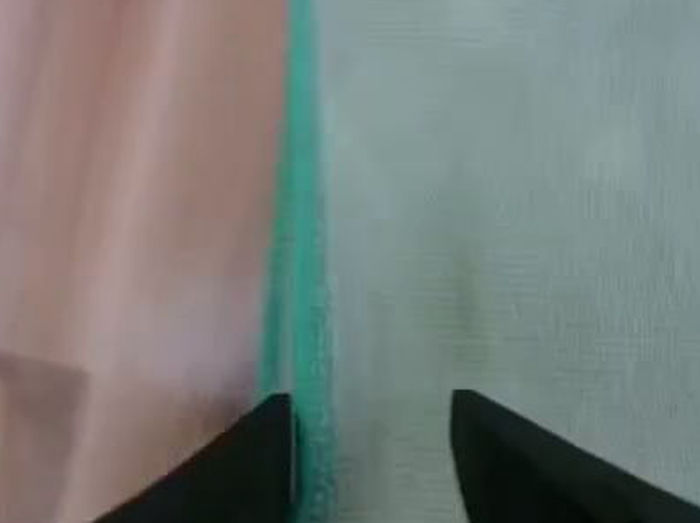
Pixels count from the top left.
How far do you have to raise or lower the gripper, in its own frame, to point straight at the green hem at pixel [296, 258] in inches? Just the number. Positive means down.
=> -0.8
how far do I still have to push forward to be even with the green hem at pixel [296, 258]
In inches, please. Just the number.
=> 1.5
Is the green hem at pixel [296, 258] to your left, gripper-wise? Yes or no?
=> yes
